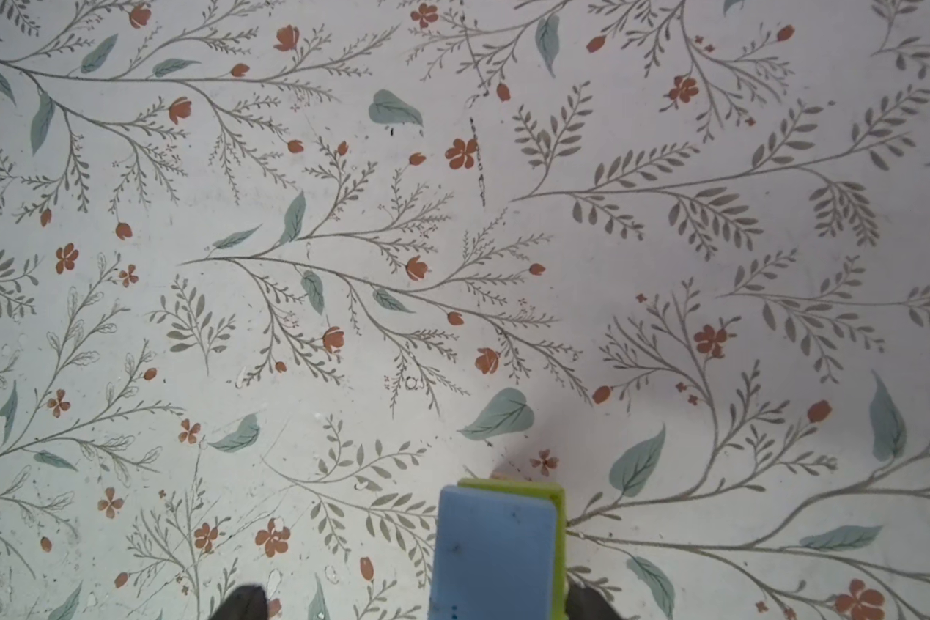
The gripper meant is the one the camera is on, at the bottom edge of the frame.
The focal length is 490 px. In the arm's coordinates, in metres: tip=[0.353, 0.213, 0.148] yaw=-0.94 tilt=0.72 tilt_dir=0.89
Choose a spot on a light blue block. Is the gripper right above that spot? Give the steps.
Light blue block: pixel (492, 569)
Spot straight below the gripper: (436, 581)
Offset right in the image ≈ 0.015 m
Offset up in the image ≈ 0.003 m
Image right, in the arm's axes = (cos(yaw), sin(yaw)) = (cos(-0.94), sin(-0.94)) = (0.590, -0.808)
Image up, in the arm's axes = (-sin(yaw), cos(yaw)) = (0.808, 0.590)
Move = offset right * image right + offset up * image up = 0.015 * (0.590, -0.808) + 0.003 * (0.808, 0.590) = (0.011, -0.010) m
Target = tip + move = (0.353, 0.213) + (0.011, -0.010) = (0.364, 0.203) m
Length of the move = sqrt(0.011^2 + (-0.010)^2) = 0.015 m
Lined up (within 0.02 m)? 0.015 < 0.02, so yes
